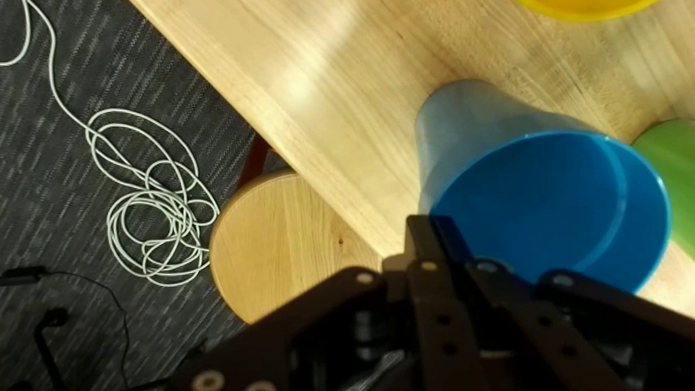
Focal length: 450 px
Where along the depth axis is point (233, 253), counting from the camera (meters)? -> 0.724 meters
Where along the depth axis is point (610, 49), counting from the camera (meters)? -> 0.282 meters
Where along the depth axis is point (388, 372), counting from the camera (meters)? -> 0.090 meters
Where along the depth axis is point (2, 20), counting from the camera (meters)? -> 1.222 meters
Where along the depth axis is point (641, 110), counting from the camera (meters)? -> 0.298 meters
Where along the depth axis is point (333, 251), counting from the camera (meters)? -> 0.717 meters
